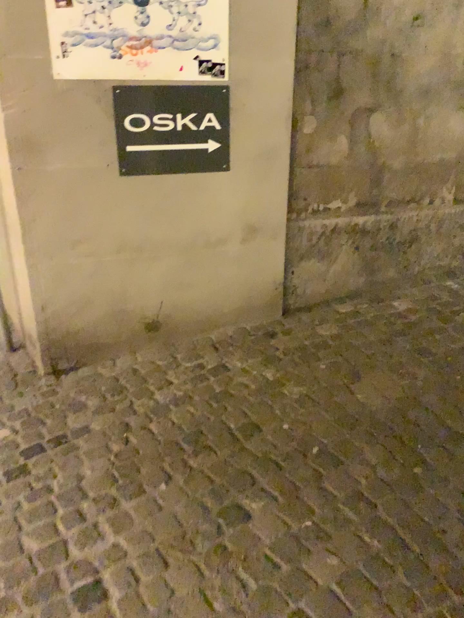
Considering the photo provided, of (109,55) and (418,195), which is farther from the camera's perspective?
(418,195)

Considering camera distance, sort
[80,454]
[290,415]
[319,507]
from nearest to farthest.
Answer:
[319,507], [80,454], [290,415]

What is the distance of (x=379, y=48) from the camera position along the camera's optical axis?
2754mm

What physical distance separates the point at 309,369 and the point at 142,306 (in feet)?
3.08

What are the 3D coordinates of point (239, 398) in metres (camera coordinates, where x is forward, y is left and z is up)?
(2.38, -0.04, -0.44)

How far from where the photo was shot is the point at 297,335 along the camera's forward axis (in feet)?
9.46

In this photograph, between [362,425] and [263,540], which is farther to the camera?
[362,425]

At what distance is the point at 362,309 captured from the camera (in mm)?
3111

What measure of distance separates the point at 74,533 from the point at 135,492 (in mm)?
245

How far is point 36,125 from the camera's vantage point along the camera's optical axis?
228cm

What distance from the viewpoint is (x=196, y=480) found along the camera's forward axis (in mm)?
1881

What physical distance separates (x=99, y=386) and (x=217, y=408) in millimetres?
651

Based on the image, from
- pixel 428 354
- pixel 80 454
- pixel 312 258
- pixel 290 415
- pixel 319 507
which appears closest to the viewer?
pixel 319 507

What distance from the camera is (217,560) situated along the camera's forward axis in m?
1.54

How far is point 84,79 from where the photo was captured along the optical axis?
2.27m

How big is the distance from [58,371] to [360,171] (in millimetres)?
2034

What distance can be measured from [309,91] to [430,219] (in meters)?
1.15

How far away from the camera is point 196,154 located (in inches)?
101

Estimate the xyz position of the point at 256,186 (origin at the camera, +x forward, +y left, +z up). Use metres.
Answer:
(2.72, -0.13, 0.62)

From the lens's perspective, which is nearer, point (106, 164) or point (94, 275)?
point (106, 164)

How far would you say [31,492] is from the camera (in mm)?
1869

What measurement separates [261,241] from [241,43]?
0.99m

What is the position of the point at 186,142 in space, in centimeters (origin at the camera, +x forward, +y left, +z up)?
(252, 22, 78)
